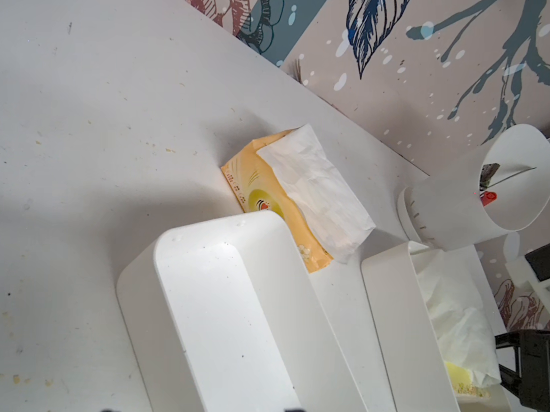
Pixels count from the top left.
1. how much further is point x=236, y=134 than point x=198, y=150 from the cam
Answer in cm.
5.6 centimeters.
2. between point x=260, y=332 and point x=176, y=91 which is further from camera
Point x=176, y=91.
3. Please determine whether point x=187, y=110 is closer to the camera than point x=499, y=364. (Y/N)
Y.
4. What depth would a depth sensor at the camera report for point x=300, y=90 in cm?
54.0 centimeters.
5. Let me check the distance from point x=187, y=110 to point x=176, y=91. Answer in cm.
2.2 centimeters.
